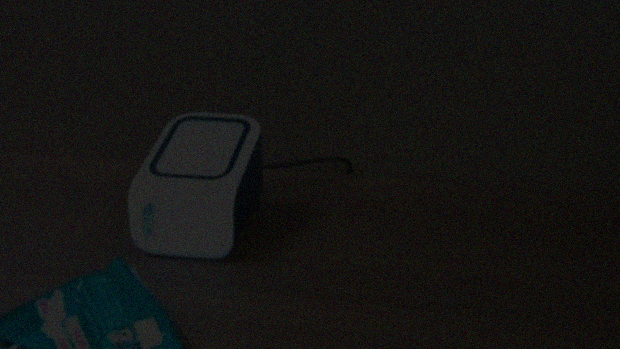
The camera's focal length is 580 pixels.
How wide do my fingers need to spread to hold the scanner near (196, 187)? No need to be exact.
103 mm
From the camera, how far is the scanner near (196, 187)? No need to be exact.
461 mm
